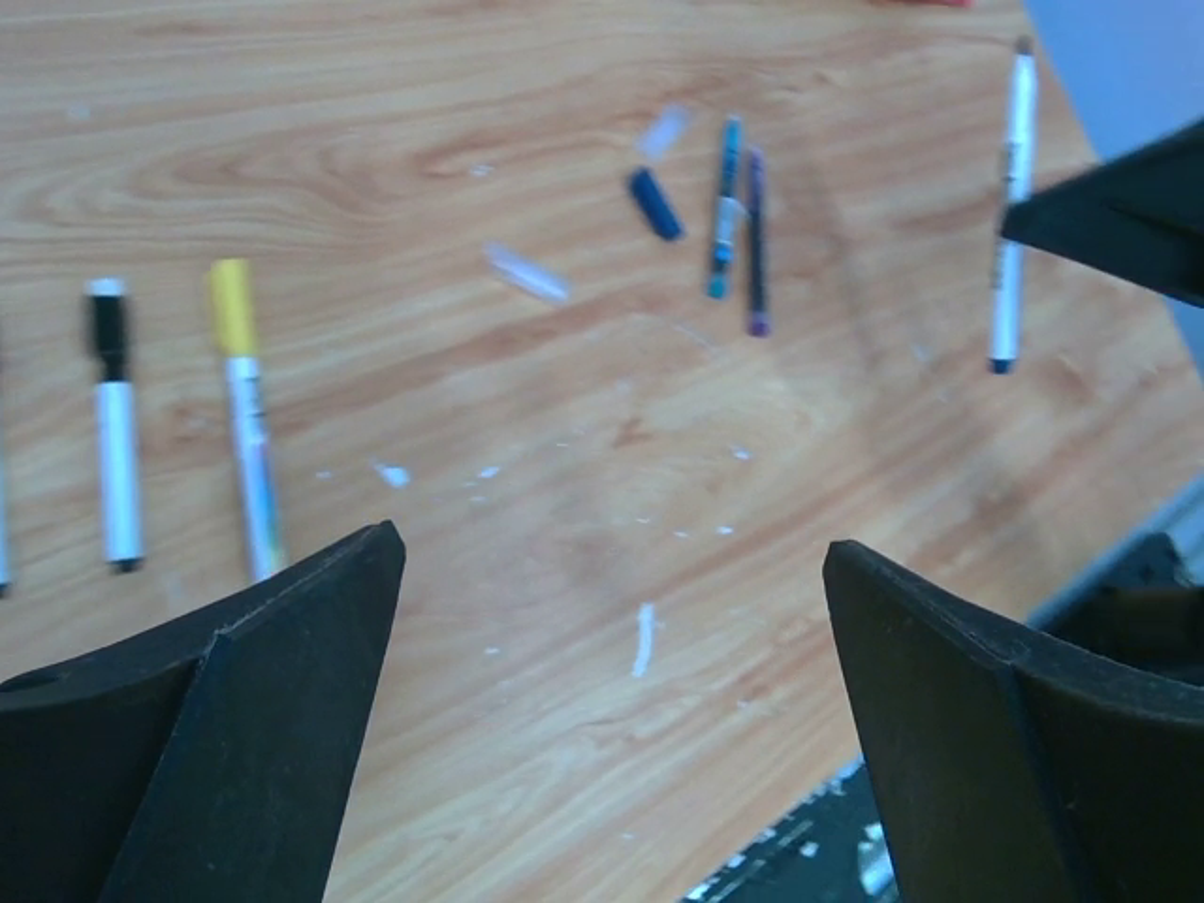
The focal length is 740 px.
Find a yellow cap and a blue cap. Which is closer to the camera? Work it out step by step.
Yellow cap: at (232, 273), depth ≈ 29.5 cm
Blue cap: at (646, 192), depth ≈ 39.2 cm
Compare the depths: 29.5 < 39.2
Closer to the camera: yellow cap
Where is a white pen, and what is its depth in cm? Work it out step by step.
Pixel: (106, 292)
Edges: (105, 279), (126, 571)
Size in pixels = √((126 − 105)² + (571 − 279)²) = 293 px
Real size ≈ 11.0 cm
Distance = focal length × real size / size in pixels = 740 × 11.0 / 293 = 27.8 cm
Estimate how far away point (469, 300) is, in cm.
34.6
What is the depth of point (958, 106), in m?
0.537
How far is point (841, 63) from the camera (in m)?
0.492
